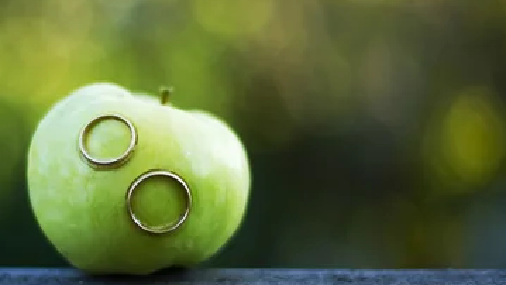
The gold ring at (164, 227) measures 21 millimeters across.
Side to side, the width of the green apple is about 71 millimeters.
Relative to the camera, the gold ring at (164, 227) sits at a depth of 380 millimeters.
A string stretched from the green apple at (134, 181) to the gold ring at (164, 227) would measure 18 millimeters.
